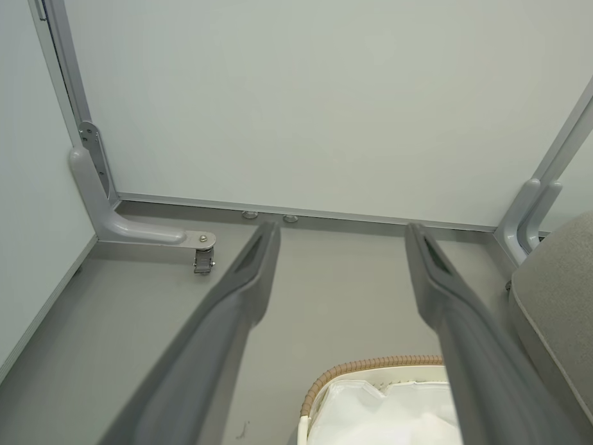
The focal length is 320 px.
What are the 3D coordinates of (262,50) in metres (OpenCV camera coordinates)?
(-0.058, -0.295, 0.537)

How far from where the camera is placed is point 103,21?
0.513m

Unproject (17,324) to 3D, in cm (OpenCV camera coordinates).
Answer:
(-37.3, 13.7, 44.8)

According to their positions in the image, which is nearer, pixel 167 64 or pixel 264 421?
pixel 264 421

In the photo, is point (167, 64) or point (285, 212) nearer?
point (167, 64)

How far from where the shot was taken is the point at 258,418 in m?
0.488

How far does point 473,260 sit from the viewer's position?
0.790 meters

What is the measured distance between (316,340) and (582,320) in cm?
43.4

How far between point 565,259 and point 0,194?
80.2cm

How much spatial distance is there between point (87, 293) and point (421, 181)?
723 mm

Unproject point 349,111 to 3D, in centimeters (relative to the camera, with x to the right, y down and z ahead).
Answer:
(10.4, -21.8, 60.2)

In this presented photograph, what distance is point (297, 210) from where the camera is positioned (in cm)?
75.9

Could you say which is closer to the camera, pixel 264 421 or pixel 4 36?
pixel 4 36

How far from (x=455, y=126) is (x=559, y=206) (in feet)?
1.382

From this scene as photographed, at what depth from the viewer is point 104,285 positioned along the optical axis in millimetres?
643

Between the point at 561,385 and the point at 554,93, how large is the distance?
55.1cm

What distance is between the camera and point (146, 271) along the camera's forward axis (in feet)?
2.217

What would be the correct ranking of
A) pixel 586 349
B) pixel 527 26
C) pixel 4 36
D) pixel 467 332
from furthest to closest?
pixel 527 26 > pixel 586 349 > pixel 4 36 > pixel 467 332

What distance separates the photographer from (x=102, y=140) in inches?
25.48

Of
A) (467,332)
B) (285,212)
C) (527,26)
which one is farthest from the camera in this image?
(285,212)

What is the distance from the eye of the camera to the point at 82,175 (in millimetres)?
537

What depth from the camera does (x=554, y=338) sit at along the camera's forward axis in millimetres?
464

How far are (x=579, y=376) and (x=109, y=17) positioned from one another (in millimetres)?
917
